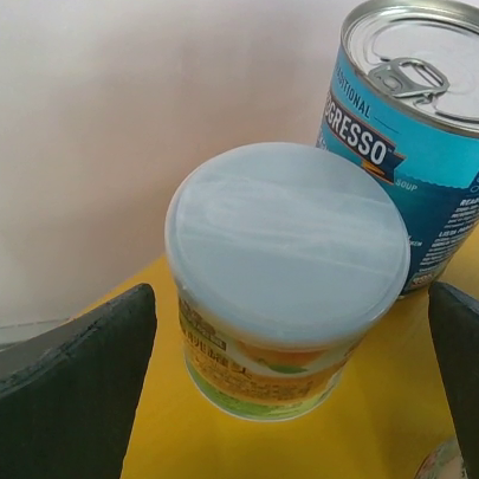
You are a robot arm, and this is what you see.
The horizontal direction the Progresso can located at x=445, y=92 must move in the image to reach the small pale-lidded can located at x=287, y=250 is left.
Vertical direction in the photo, the small pale-lidded can located at x=287, y=250 to the Progresso can located at x=445, y=92: up.
